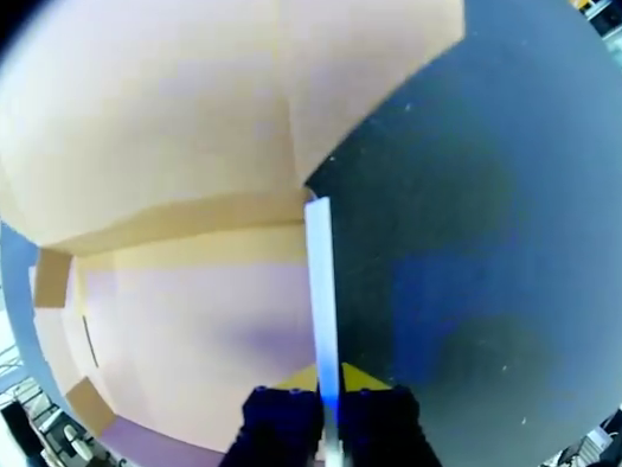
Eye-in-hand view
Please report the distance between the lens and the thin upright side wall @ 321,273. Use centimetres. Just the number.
6.6

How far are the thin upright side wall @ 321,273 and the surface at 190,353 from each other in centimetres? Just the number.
10.2

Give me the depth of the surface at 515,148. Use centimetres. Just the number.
9.6

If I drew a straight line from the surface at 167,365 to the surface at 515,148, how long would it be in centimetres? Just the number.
23.8

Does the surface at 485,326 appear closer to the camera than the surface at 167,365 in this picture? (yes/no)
yes

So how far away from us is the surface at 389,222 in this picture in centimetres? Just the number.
10.4

